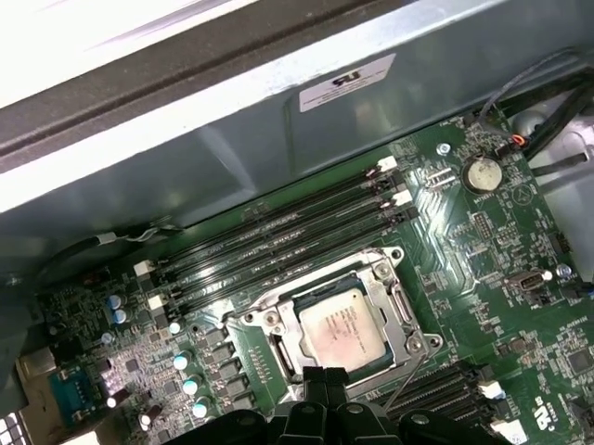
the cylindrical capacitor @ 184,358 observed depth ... 21 centimetres
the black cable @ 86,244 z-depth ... 17 centimetres
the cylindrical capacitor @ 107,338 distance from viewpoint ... 21 centimetres
